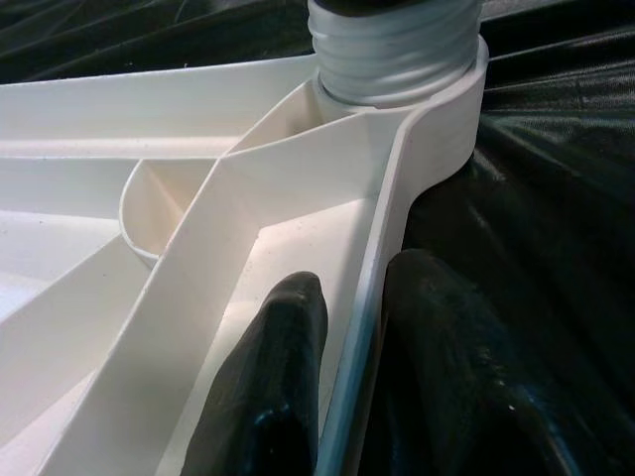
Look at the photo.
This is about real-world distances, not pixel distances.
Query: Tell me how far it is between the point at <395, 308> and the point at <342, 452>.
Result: 0.029 metres
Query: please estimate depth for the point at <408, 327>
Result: 0.078 metres
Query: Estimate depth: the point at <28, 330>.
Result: 0.128 metres
